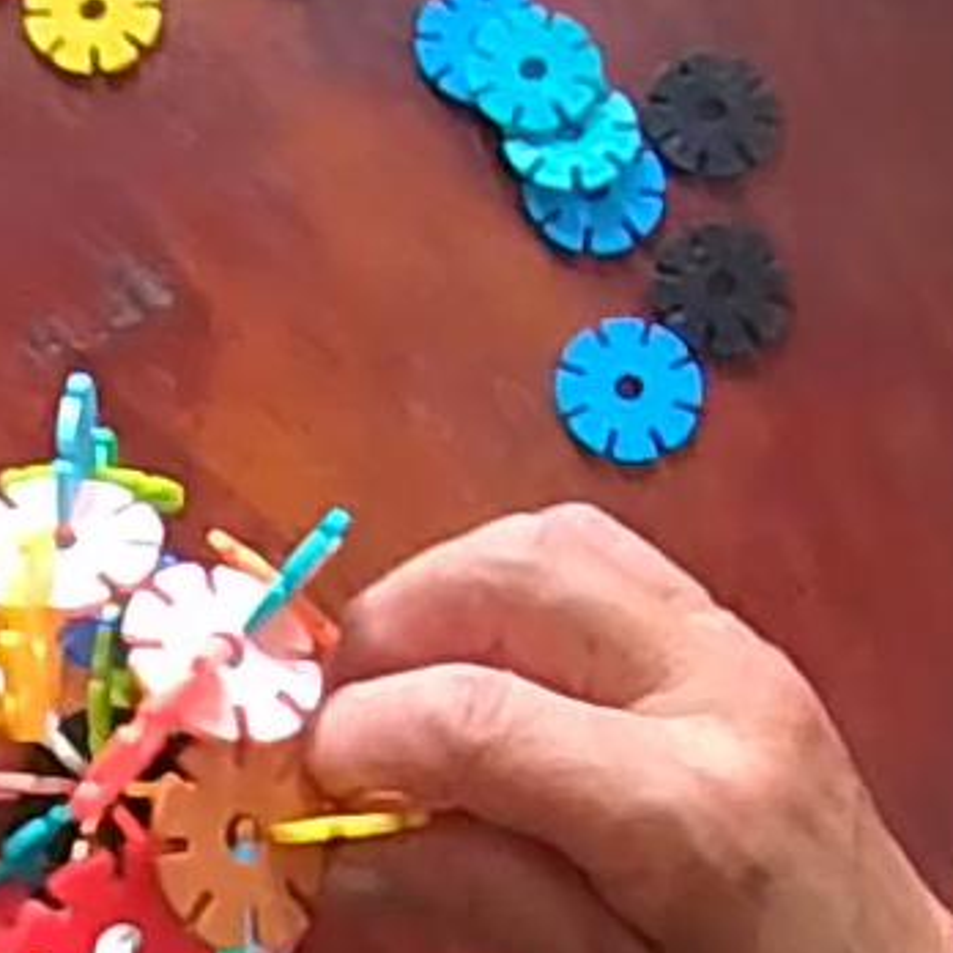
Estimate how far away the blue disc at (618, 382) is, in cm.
37.1
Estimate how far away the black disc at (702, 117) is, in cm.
39.0
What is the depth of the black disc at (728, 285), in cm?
37.7
